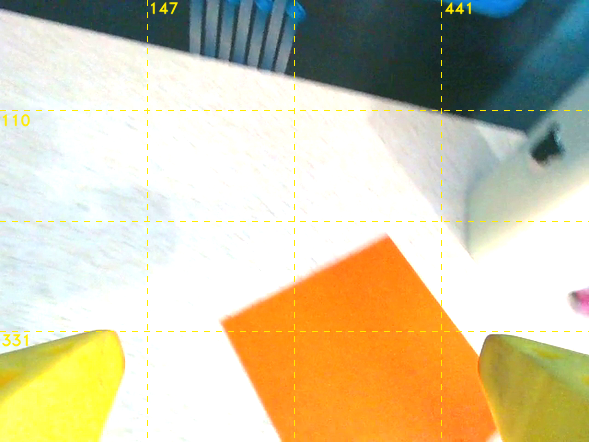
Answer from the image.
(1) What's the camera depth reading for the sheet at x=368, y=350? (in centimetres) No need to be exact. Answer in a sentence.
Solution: The distance between the lens and the sheet at x=368, y=350 is 31 centimeters.
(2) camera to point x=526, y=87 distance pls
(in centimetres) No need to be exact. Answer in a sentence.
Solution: In this image, the depth of point x=526, y=87 is roughly 50 centimeters.
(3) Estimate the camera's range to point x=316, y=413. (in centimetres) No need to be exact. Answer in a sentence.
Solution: The distance between the lens and point x=316, y=413 is 27 centimeters.
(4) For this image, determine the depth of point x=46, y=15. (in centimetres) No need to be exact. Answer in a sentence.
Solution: As far as I can tell, point x=46, y=15 is 46 centimeters from the camera.
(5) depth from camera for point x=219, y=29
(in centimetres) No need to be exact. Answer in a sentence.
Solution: Point x=219, y=29 sits 46 centimeters from the camera.
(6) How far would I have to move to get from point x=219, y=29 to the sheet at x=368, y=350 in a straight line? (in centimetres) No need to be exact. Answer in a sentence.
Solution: The sheet at x=368, y=350 lies at a distance from point x=219, y=29 of about 42 centimeters.
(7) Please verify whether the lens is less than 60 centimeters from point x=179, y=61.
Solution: Yes.
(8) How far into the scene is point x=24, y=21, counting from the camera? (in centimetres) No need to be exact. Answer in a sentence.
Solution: Along the camera's viewing axis, point x=24, y=21 is 42 centimeters out.
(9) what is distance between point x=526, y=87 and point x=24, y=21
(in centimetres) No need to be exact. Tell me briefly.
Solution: Straight-line distance, point x=526, y=87 to point x=24, y=21: 66 centimeters.
